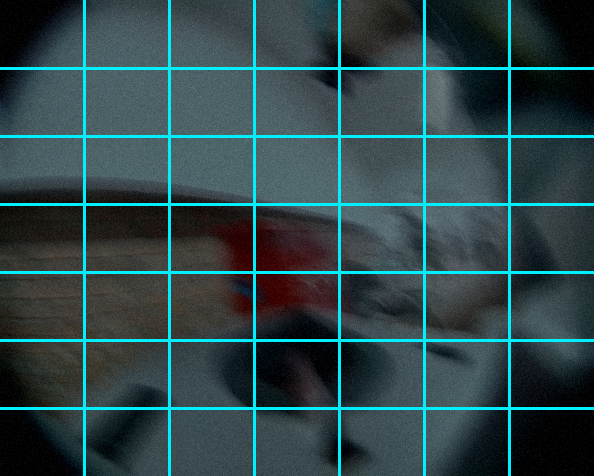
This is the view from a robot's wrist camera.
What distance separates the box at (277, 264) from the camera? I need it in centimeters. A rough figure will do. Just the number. 24
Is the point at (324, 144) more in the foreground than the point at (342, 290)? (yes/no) no
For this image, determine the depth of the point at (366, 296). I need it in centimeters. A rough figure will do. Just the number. 110
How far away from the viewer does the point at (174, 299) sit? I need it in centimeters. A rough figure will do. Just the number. 36
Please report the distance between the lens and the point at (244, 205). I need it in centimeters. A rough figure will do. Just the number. 56
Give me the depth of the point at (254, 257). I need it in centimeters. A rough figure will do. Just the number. 26
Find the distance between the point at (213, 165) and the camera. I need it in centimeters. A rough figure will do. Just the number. 40
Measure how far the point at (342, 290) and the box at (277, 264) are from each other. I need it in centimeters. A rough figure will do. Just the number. 35
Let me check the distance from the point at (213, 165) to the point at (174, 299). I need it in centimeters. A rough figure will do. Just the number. 47
